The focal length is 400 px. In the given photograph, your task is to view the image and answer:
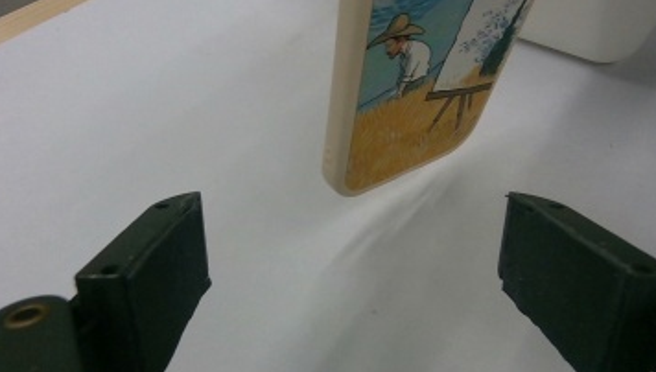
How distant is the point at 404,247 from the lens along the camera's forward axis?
0.622ft

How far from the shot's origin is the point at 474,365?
15.6 cm

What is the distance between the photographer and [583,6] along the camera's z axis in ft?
0.764

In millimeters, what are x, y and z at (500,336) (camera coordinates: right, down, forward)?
(70, 61, 163)

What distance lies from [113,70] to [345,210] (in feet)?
0.678

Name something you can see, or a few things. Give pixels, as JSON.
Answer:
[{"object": "case", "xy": [411, 69]}]

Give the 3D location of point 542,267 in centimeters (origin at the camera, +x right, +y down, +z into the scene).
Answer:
(4.6, 1.8, 8.6)

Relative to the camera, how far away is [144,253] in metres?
0.073

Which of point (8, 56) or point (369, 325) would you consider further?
point (8, 56)

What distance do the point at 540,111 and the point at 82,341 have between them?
0.251 m

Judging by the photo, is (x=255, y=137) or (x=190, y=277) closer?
(x=190, y=277)

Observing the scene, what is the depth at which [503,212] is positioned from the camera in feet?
0.651

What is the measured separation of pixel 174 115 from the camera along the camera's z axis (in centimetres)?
25.4

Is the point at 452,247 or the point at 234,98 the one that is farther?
the point at 234,98

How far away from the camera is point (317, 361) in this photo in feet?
0.526

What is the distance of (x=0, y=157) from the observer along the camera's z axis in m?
0.237

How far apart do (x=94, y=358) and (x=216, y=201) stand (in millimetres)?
146

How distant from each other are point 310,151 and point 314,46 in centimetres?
10.3
